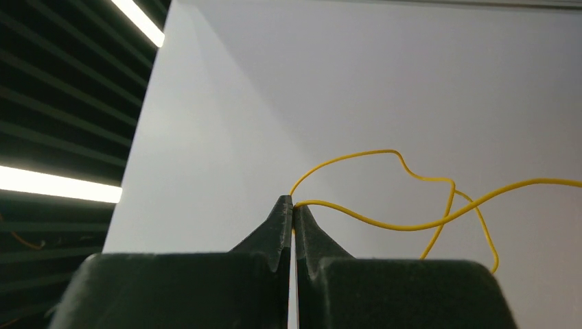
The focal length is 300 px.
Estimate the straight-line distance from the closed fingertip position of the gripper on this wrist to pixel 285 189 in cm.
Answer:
42.4

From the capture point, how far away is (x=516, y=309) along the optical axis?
0.47 m

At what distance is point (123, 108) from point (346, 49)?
6.113 feet

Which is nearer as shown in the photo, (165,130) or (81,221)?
(165,130)

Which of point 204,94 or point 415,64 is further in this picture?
point 204,94

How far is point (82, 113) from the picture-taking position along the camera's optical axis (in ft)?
5.52

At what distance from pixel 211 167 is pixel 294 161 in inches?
6.80

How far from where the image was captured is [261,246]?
85mm

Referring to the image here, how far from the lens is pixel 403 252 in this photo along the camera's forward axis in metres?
0.52

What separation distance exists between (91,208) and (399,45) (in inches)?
78.72

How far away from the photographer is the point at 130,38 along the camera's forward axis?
193.3 cm

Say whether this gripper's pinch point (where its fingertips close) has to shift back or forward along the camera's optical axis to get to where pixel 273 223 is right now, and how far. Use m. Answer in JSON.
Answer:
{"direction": "back", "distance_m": 0.042}

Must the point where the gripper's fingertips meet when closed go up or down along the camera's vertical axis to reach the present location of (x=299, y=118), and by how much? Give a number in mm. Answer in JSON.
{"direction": "up", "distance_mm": 116}

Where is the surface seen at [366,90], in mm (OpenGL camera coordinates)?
(137, 151, -581)

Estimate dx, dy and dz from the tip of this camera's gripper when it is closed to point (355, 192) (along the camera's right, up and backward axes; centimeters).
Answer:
(11.1, -2.7, -40.0)

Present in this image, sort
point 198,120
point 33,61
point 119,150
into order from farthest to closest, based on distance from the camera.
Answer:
point 119,150
point 33,61
point 198,120

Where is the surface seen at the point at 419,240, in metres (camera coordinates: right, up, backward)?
(0.216, -0.127, -0.517)

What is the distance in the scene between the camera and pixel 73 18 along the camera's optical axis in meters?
1.56

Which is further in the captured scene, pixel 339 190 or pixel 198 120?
pixel 198 120

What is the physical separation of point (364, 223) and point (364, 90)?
10.12 inches

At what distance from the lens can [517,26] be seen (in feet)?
1.83

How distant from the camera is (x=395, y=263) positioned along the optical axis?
34 millimetres

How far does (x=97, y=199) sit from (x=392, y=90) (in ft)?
6.42

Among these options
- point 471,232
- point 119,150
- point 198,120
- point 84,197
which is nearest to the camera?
point 471,232

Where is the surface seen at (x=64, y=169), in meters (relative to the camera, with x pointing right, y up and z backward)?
(-1.295, -0.012, -1.638)

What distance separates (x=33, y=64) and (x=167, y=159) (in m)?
1.36

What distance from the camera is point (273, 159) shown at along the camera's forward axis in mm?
586
